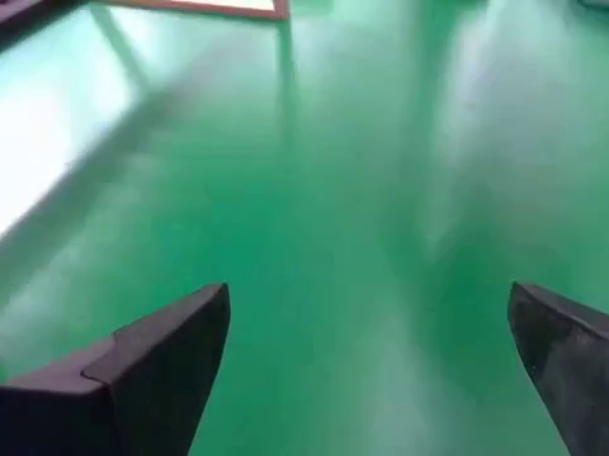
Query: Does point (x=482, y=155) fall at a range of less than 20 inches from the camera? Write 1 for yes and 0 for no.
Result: 1
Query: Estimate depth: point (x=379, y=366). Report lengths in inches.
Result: 6.9 inches.
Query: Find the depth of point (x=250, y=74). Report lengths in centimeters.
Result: 35.4 centimeters.
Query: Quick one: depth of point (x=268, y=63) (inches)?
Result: 14.3 inches.
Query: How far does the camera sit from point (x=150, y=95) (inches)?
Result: 13.5 inches.
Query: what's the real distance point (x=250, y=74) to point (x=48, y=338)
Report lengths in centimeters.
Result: 25.1 centimeters.
